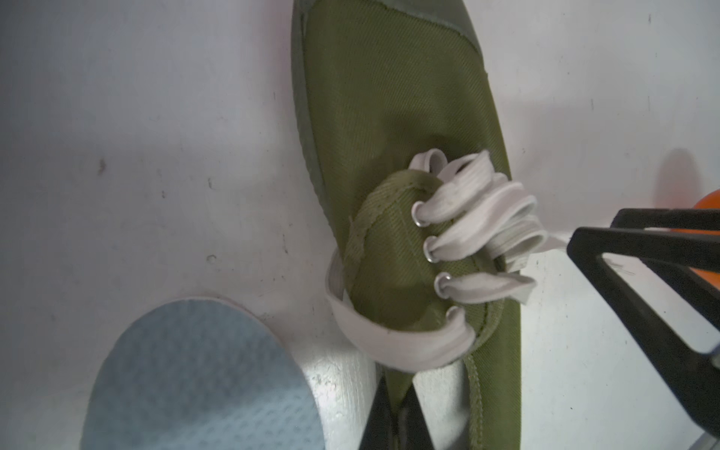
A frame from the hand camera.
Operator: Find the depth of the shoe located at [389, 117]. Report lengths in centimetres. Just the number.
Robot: 10.4
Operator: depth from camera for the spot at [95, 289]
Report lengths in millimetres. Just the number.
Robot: 96
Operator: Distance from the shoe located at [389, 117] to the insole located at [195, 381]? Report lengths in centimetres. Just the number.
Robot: 13.4
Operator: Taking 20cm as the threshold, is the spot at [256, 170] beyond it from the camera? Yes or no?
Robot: no
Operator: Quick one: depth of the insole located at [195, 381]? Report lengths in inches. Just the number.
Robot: 4.2
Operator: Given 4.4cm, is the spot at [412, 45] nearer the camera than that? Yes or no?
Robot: no
